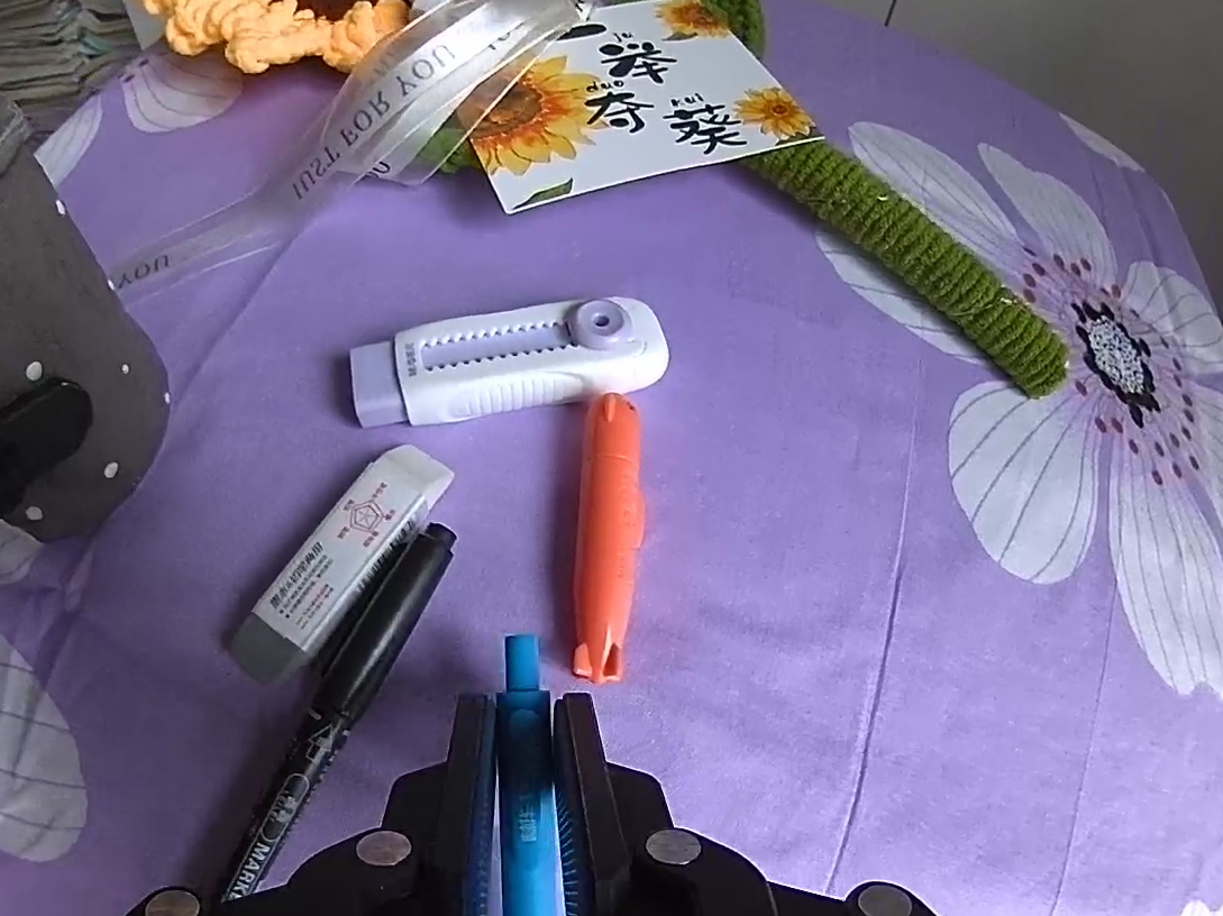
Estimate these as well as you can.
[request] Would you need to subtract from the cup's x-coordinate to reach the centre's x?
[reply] No
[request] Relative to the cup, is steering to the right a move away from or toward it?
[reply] Away from
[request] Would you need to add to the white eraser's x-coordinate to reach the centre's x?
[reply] Yes
